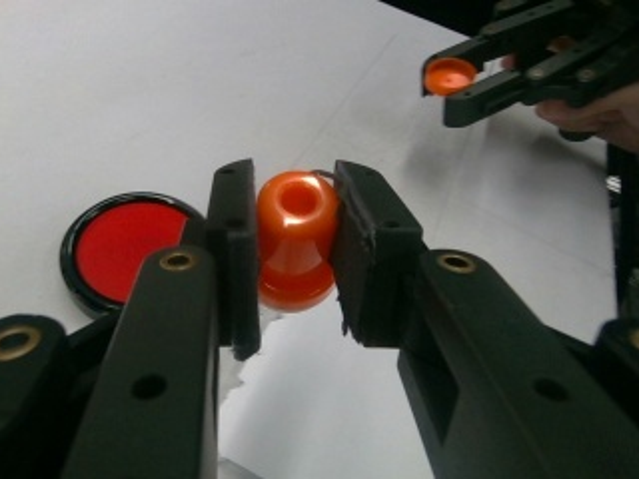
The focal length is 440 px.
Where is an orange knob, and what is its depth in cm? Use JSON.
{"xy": [296, 196], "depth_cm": 9.8}
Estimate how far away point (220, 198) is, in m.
0.086
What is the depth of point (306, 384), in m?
0.180
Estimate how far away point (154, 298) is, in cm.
6.4
